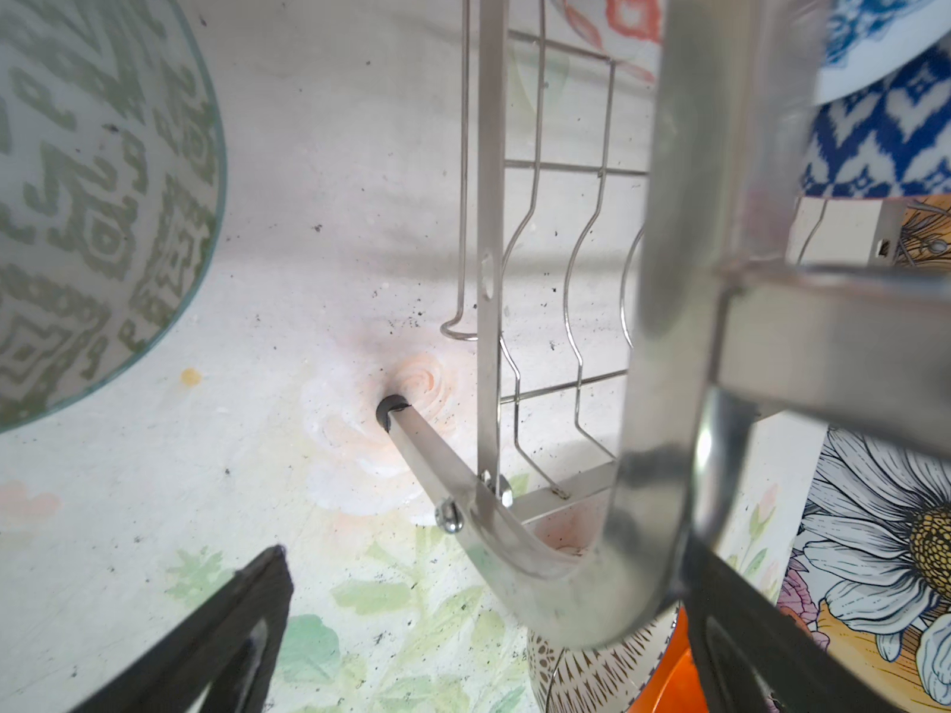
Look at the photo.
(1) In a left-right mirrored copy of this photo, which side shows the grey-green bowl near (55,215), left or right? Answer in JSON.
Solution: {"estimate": "right"}
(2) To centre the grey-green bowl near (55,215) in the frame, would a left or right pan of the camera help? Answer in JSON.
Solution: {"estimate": "left"}
